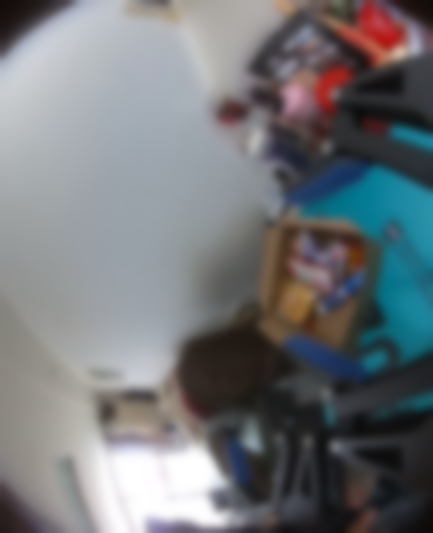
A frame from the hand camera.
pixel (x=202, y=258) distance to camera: 77.5 cm
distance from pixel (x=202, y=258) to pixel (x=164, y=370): 144.2 cm
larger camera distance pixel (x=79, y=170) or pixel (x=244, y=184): pixel (x=244, y=184)
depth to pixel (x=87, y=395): 178.0 cm
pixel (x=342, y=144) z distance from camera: 6.5 cm
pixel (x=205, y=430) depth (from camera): 141.8 cm
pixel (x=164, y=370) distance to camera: 170.4 cm
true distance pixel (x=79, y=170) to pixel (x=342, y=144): 61.1 cm
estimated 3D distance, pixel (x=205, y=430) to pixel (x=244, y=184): 190.8 cm
